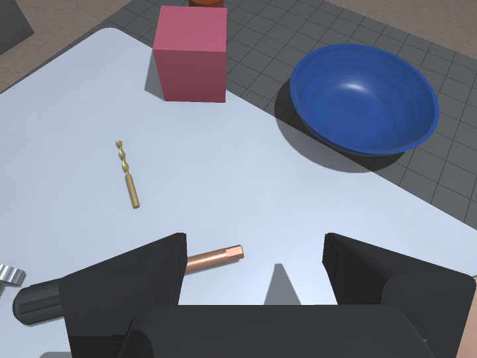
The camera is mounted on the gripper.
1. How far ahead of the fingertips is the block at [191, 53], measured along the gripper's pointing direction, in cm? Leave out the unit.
10.8
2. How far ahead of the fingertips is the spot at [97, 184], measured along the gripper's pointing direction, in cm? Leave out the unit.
8.2
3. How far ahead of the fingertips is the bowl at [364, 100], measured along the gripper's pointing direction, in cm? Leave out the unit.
14.3
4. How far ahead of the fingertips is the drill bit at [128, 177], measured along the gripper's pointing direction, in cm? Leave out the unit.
8.2
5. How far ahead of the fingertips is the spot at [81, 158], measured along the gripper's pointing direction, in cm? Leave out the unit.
9.7
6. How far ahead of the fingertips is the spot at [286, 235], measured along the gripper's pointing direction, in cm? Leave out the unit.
5.8
